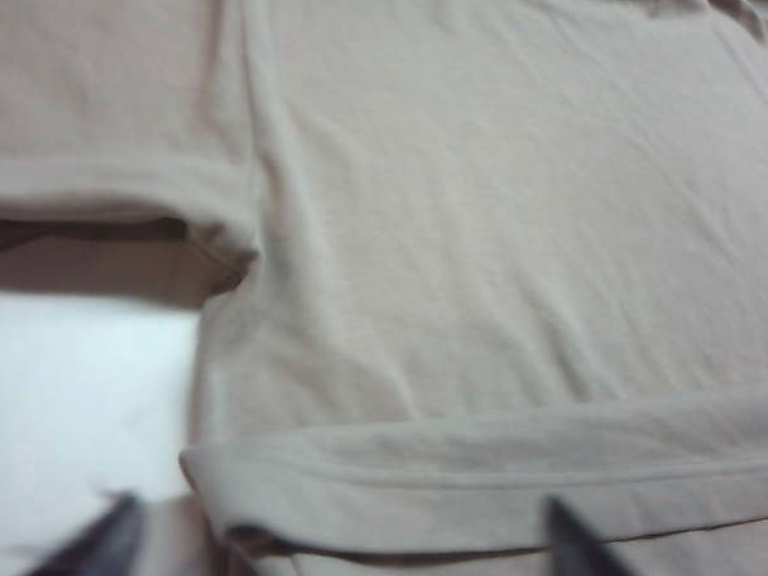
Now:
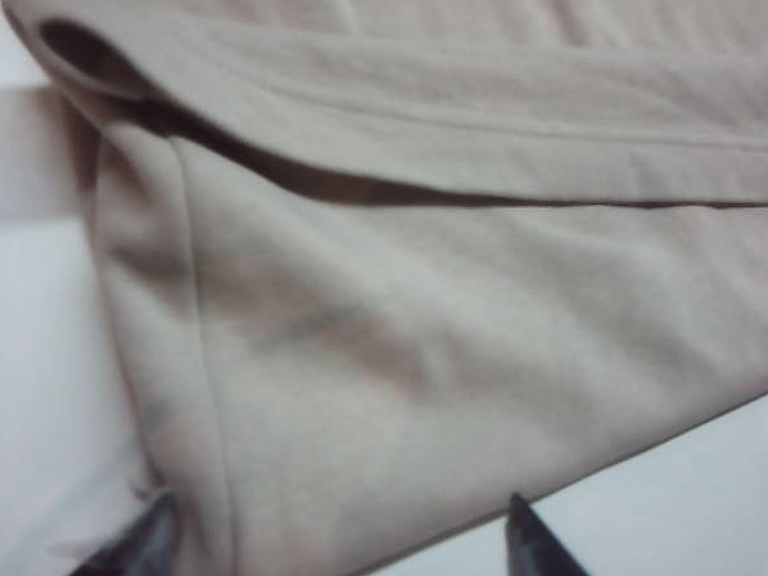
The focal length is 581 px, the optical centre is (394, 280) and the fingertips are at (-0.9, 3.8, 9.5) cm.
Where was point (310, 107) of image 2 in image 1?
[382, 488]
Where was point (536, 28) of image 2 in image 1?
[546, 385]
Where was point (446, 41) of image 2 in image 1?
[480, 412]
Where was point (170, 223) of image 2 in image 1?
out of view
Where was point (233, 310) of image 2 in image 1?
out of view
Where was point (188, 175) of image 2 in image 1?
out of view
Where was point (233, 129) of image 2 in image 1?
[332, 545]
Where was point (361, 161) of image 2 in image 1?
[420, 537]
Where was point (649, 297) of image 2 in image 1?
out of view
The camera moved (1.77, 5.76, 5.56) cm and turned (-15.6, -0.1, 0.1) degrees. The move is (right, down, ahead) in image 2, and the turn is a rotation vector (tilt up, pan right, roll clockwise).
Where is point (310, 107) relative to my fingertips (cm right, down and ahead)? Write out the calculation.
Same point in image 1: (382, 488)
Lens distortion: small
With the camera's turn undone = (382, 488) rotated by (15.6, 0.1, -0.1) degrees = (384, 322)
Parallax in y = 322 - 107 = 215 px
Pixels from centre = 322 - 280 = 42 px
Depth = (focal length × move down - pixels from centre × move ahead) / parallax = (581 × 5.76 - 42 × 5.56) / 215 = (3346.56 - 233.52) / 215 = 3113.04 / 215 = 14.5 cm
Right of the camera = (x - centre x) × depth / focal length = (310 - 394) × 14.5 / 581 = -2.1 cm
Down from the camera = (y - centre y) × depth / focal length = (107 - 280) × 14.5 / 581 = -4.3 cm
From the fingertips = (right, down, depth) - fingertips = (-2.1, -4.3, 14.5) - (-0.9, 3.8, 9.5) = (-1.2, -8.1, 5.0) cm
Is that point where the fingertips would close? no
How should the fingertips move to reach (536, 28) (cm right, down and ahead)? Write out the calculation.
Same point in image 1: (546, 385)
Lens distortion: small
With the camera's turn undone = (546, 385) rotated by (15.6, 0.1, -0.1) degrees = (545, 225)
Parallax in y = 225 - 28 = 197 px
Pixels from centre = 225 - 280 = -55 px
Depth = (focal length × move down - pixels from centre × move ahead) / parallax = (581 × 5.76 - (-55) × 5.56) / 197 = (3346.56 - (-305.8)) / 197 = 3652.36 / 197 = 18.5 cm
Right of the camera = (x - centre x) × depth / focal length = (536 - 394) × 18.5 / 581 = 4.5 cm
Down from the camera = (y - centre y) × depth / focal length = (28 - 280) × 18.5 / 581 = -8.0 cm
From the fingertips = (right, down, depth) - fingertips = (4.5, -8.0, 18.5) - (-0.9, 3.8, 9.5) = (5.4, -11.8, 9.0) cm
Is that point where the fingertips would close? no
